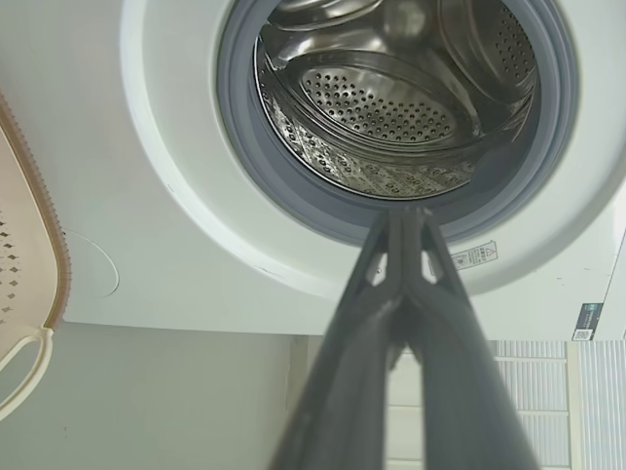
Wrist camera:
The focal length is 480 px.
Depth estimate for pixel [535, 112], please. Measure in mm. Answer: 433 mm.
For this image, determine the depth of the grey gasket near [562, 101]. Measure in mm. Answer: 412 mm.
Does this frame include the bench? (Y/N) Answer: N.
